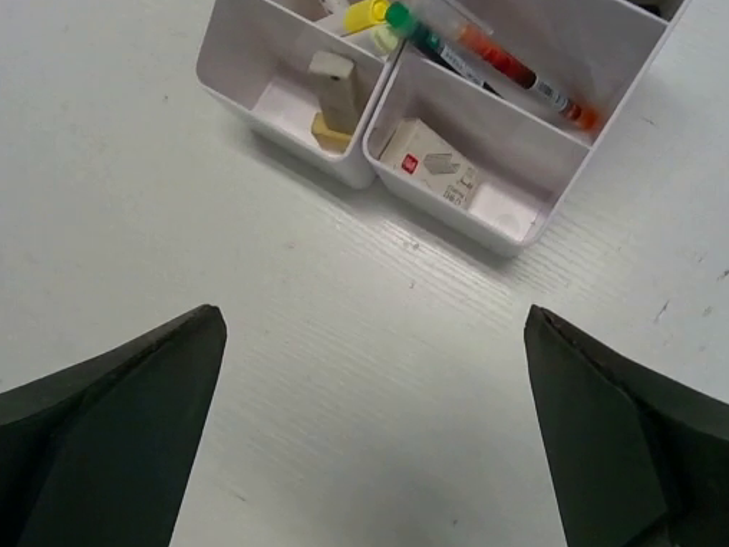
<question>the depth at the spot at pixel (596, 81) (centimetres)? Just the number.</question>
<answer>27.3</answer>
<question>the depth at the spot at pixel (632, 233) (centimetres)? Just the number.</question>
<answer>31.1</answer>
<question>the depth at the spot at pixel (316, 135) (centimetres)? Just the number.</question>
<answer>32.6</answer>
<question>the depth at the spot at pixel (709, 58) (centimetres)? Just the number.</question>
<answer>31.1</answer>
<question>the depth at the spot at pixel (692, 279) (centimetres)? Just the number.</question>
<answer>30.3</answer>
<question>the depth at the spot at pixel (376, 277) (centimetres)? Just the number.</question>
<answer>33.3</answer>
